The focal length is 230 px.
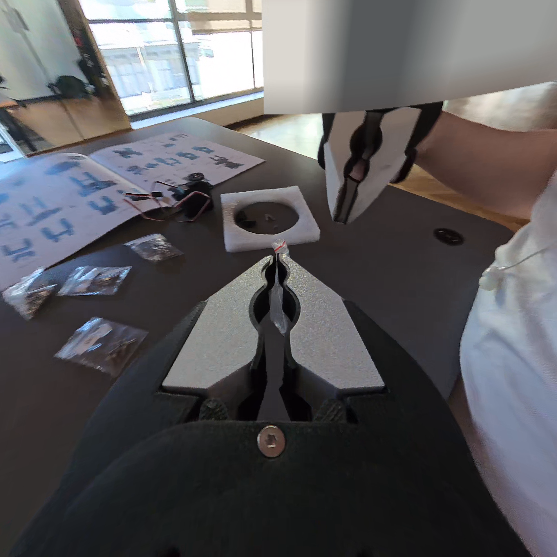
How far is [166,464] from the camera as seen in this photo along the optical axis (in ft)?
0.154

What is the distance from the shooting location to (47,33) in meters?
1.985

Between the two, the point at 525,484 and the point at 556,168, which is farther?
the point at 556,168

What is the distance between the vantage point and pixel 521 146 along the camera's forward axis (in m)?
0.250

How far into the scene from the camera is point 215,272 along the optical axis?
0.265 meters

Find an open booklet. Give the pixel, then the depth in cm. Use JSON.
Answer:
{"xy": [75, 195], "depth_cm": 35.2}

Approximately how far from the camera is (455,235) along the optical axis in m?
0.306

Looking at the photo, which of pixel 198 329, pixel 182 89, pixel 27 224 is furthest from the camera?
pixel 182 89

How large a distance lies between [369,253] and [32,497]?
1.108ft

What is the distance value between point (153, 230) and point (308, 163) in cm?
31.0

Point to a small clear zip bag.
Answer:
(278, 301)

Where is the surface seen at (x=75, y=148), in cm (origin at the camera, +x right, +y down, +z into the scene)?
(-43.8, -28.1, 50.4)

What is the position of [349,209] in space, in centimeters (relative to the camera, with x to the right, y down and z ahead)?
(5.3, -5.1, 17.4)

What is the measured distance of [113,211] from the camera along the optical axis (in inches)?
12.80

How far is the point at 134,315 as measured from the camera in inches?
8.93

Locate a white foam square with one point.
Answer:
(271,238)

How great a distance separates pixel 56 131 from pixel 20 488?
3090 mm

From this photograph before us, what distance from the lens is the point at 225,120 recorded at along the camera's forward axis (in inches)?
141.34

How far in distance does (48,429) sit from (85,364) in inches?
1.81

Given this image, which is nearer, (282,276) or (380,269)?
(282,276)
